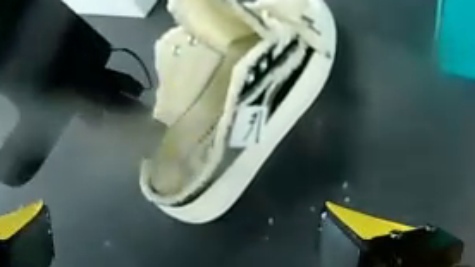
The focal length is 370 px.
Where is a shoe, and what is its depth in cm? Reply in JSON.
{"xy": [241, 69], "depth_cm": 25.9}
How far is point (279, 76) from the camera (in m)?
0.29
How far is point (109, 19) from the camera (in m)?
0.56
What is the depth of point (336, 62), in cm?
34.1
